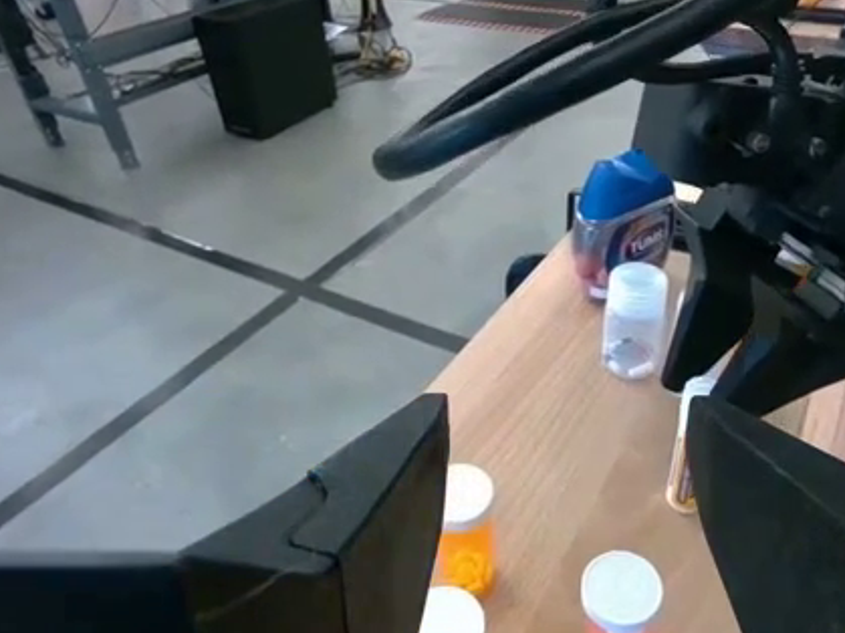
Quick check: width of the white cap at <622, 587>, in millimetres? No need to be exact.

25 mm

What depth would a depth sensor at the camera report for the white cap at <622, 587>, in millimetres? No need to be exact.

210 mm

